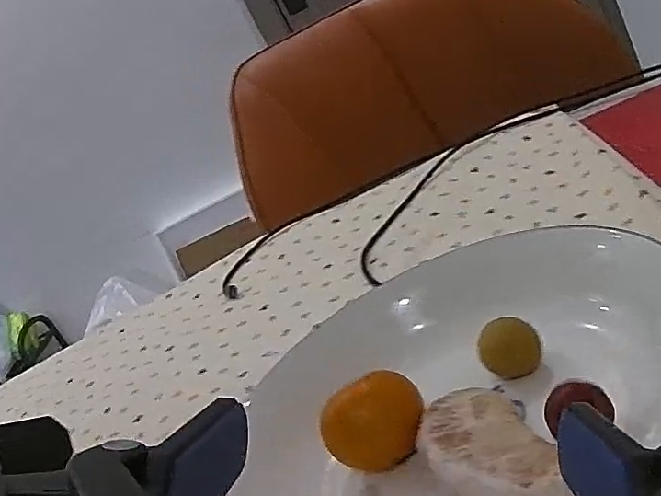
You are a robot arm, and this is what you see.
Poking the yellow-green ball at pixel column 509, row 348 so it moves away from the image's vertical centre line: left or right side?
Answer:
left
To move the yellow-green ball farther from the middle of the picture, which way would it have to go, left or right?
Answer:
right
